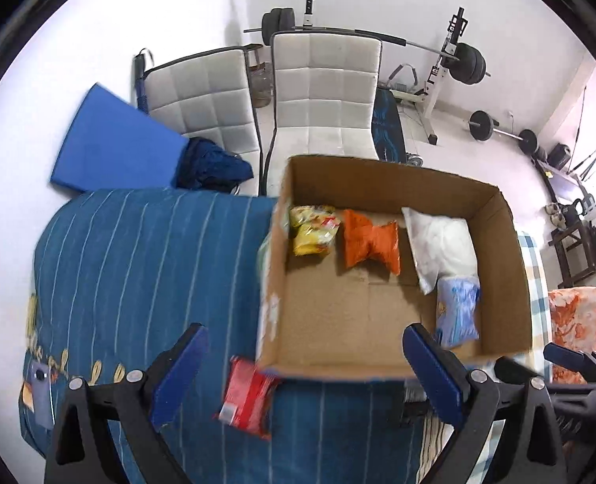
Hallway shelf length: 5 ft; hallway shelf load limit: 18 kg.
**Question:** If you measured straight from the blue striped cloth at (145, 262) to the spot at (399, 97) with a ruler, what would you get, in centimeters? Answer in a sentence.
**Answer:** That's roughly 213.8 centimeters.

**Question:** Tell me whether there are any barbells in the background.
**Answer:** Yes, there are barbells in the background.

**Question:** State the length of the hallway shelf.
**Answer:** The hallway shelf is 5 ft long.

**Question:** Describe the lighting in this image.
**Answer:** The room is brightly lit, with the white walls and floor looking very pale.

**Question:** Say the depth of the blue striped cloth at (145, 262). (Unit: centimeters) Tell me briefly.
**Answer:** 34.7 centimeters or so.

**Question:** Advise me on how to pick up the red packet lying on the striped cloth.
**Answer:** Grip it gently by an edge so the packaging doesn't tear and its contents aren't crushed.

